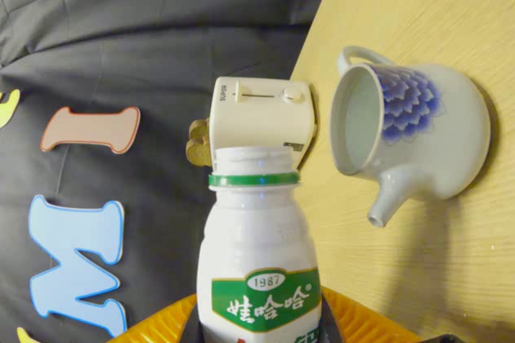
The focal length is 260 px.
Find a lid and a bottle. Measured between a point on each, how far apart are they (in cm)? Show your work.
Lid: pixel (248, 165), depth ≈ 9.8 cm
Bottle: pixel (256, 273), depth ≈ 8.9 cm
Difference across the image ≈ 4.5 cm
Depth difference = 9.8 - 8.9 = 0.9 cm
Total distance = √(difference across the image² + depth difference²) = √(4.5² + 0.9²) = 4.6 cm
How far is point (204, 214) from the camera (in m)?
0.56
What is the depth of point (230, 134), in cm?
36.9
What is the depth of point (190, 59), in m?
0.68
